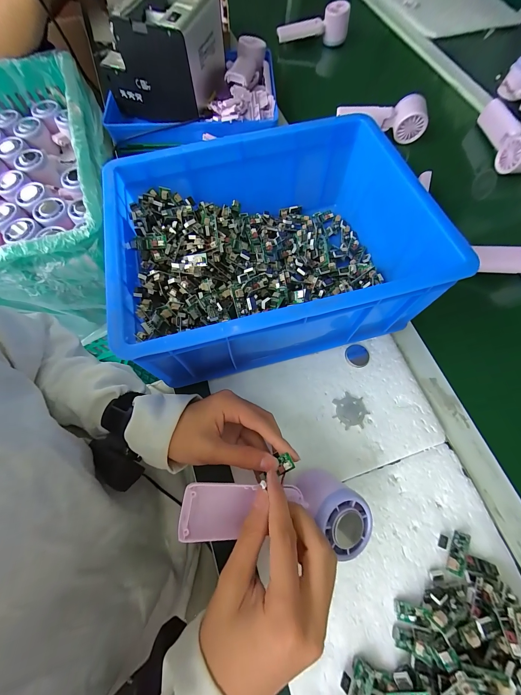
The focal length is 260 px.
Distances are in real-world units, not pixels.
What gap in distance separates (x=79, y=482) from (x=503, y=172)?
2.519ft

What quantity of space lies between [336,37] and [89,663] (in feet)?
3.586

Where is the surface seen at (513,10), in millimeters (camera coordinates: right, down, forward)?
(837, -1119, 846)

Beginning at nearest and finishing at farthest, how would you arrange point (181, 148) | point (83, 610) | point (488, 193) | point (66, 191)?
point (83, 610) → point (181, 148) → point (66, 191) → point (488, 193)

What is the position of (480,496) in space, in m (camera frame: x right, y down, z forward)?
(0.245, 0.164, 0.302)

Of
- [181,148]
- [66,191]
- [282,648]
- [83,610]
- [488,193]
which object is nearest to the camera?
[282,648]

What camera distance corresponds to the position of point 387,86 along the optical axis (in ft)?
2.553

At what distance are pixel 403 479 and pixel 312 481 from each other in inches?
4.40

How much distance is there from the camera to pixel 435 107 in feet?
2.830

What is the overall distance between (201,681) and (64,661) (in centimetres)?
10.6

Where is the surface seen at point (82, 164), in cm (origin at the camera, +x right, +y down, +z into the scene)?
(-26.1, -26.9, 36.5)

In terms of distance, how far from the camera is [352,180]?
0.384 m

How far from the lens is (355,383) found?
1.089ft

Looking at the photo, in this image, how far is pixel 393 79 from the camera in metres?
0.760

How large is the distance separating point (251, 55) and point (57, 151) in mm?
428

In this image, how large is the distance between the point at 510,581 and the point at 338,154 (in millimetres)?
519

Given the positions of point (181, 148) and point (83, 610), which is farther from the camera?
point (181, 148)

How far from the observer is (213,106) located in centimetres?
44.0

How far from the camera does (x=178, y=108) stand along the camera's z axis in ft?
1.511

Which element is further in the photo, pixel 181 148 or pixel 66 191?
pixel 66 191

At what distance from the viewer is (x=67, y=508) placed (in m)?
0.211

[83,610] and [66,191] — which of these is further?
[66,191]

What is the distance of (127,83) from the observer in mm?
428
